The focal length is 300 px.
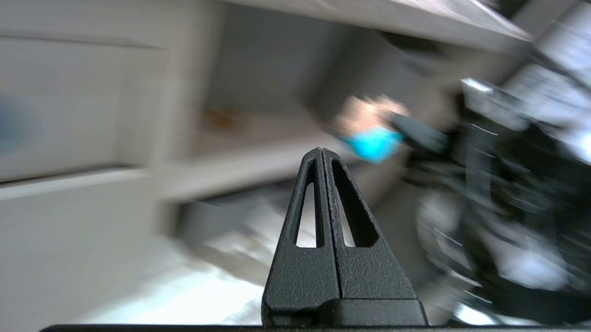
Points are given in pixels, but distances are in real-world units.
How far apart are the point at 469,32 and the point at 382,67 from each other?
185mm

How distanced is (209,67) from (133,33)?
365 millimetres

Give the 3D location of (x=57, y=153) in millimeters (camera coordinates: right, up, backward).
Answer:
(-269, 19, -335)

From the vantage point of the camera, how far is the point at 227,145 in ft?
2.20

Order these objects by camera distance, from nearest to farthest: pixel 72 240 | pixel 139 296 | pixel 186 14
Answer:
pixel 186 14
pixel 72 240
pixel 139 296

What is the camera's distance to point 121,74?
0.29m

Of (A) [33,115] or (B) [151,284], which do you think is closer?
(A) [33,115]

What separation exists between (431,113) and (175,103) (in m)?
0.74

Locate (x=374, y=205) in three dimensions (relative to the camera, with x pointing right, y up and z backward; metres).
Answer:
(0.281, -0.126, -1.069)

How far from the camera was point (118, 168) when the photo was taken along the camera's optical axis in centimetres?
39.8

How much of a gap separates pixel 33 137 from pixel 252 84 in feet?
1.51

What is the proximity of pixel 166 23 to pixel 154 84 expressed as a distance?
0.232 ft

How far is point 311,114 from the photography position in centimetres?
84.8

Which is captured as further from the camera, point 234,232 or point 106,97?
point 234,232

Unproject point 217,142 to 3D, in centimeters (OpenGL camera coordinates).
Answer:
(-17.4, 6.2, -66.3)

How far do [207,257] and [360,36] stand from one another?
77.0 centimetres

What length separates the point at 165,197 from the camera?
1.734 feet

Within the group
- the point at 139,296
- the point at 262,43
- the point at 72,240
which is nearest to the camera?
the point at 72,240

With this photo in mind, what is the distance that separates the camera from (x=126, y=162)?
0.40 metres

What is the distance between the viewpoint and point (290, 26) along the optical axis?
0.60 meters

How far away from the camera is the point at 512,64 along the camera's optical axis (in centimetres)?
75.2

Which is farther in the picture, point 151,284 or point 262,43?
point 151,284

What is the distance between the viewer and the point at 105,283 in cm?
66.1
